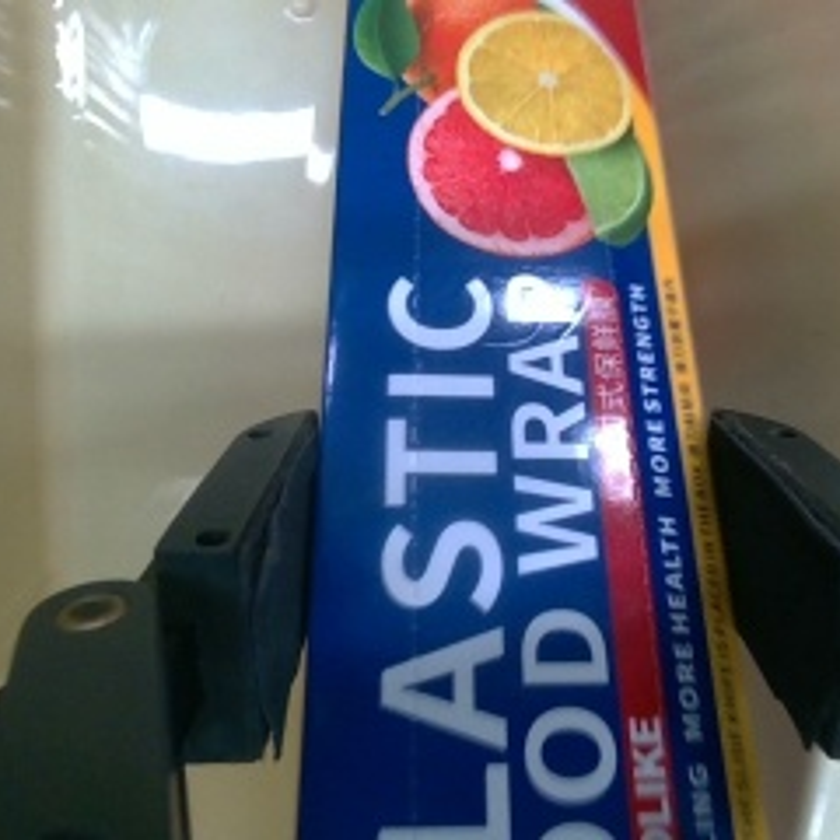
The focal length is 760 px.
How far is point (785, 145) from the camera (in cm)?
11.6
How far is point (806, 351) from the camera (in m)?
0.093
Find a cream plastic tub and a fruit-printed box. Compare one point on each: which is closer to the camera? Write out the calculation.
Cream plastic tub: at (15, 183), depth ≈ 19.5 cm
Fruit-printed box: at (526, 712), depth ≈ 8.1 cm
Comparison: 8.1 < 19.5
Answer: fruit-printed box
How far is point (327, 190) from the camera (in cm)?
22.3
